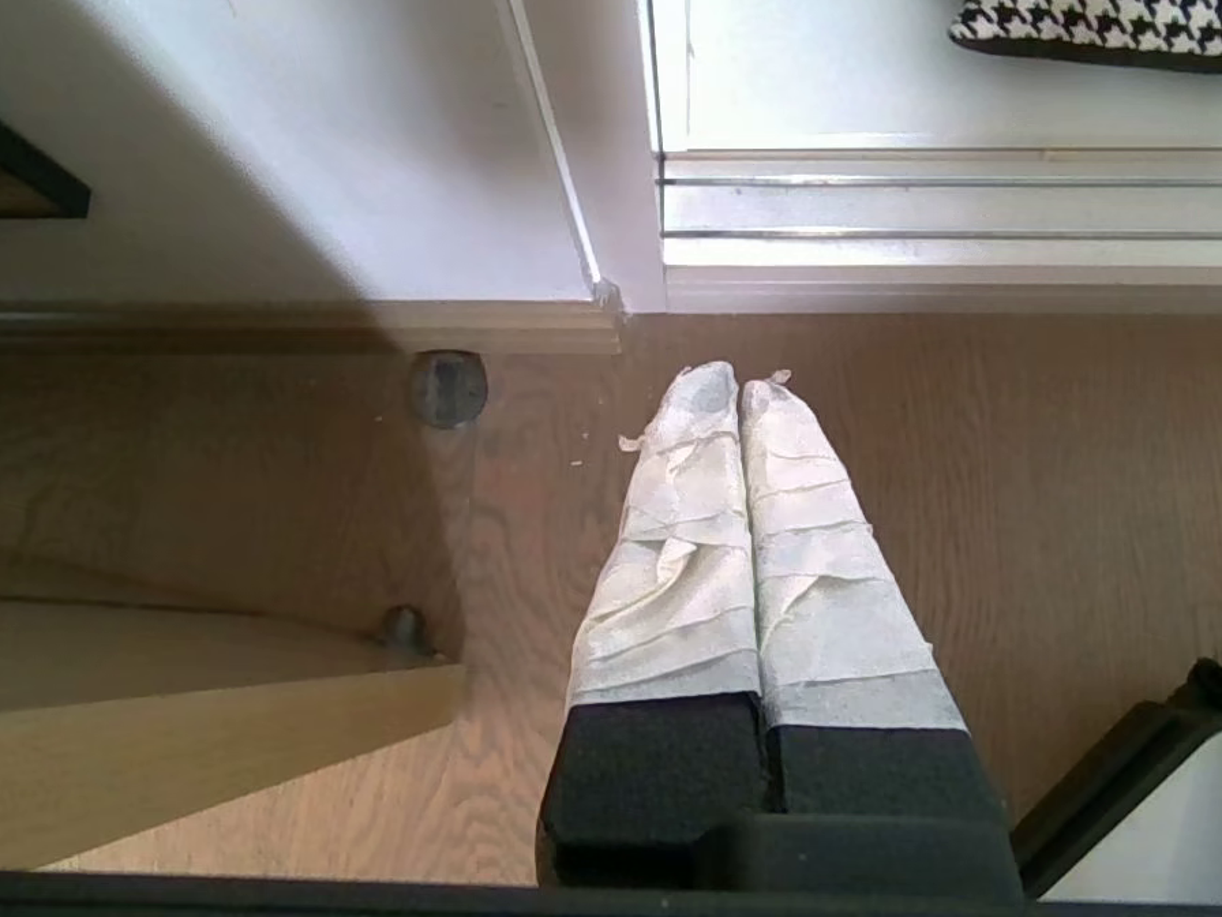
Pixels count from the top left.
Input: Let's figure out how wide the small round stopper located at (449, 389) is.
Output: Approximately 0.059 meters.
Input: Checking: how far is the light wooden panel located at (45, 740) from my camera right now?
Output: Approximately 0.223 meters.
Input: How far away does the small round stopper located at (449, 389) sit from the point where this was shot?
Output: Approximately 0.682 meters.
